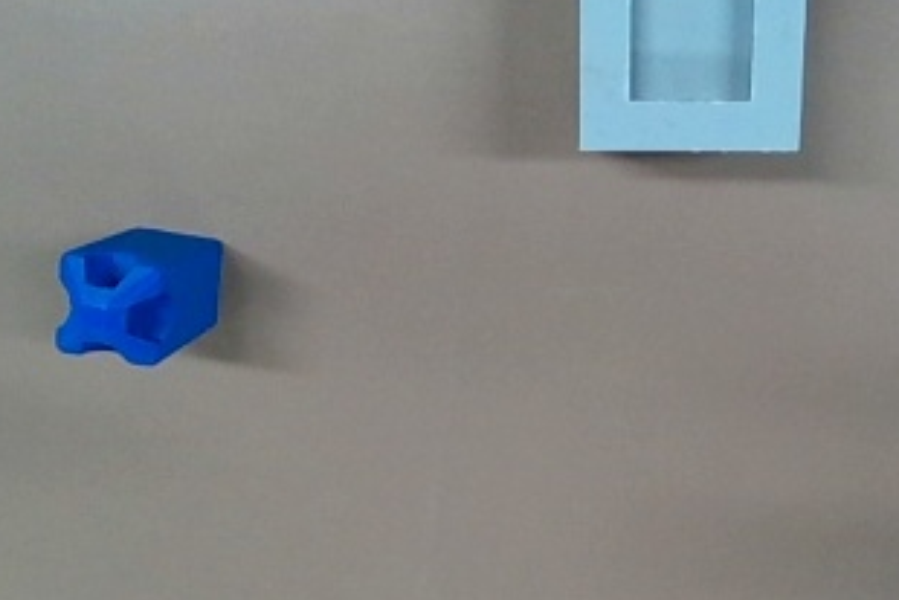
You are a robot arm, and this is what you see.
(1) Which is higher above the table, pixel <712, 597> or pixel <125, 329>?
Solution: pixel <125, 329>
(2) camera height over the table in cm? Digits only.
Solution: 54.4
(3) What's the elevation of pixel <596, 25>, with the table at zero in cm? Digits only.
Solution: 7.9
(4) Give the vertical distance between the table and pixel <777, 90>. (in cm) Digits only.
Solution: 7.4
